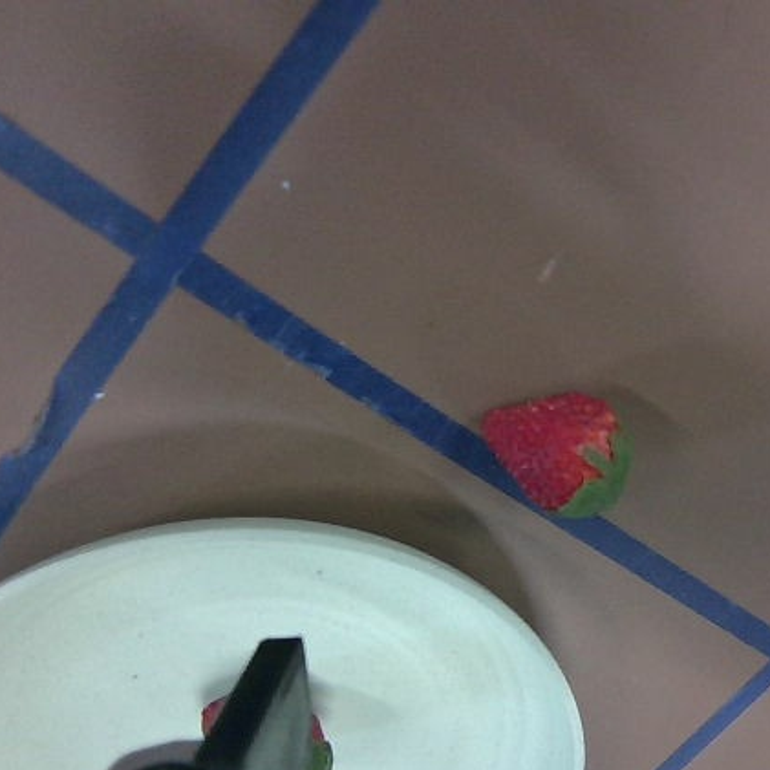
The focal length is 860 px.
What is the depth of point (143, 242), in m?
0.186
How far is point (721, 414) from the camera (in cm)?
24.0
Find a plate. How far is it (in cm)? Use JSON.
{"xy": [88, 663], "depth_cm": 22.7}
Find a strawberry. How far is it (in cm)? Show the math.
Pixel: (558, 443)
Endpoints: (545, 397), (573, 516)
Size in pixels = sqrt((573 - 545)**2 + (516 - 397)**2) = 122 px
True size ~ 3.0 cm
Distance = focal length * true size / size in pixels = 860 * 3.0 / 122 = 21.1 cm
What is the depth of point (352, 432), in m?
0.218
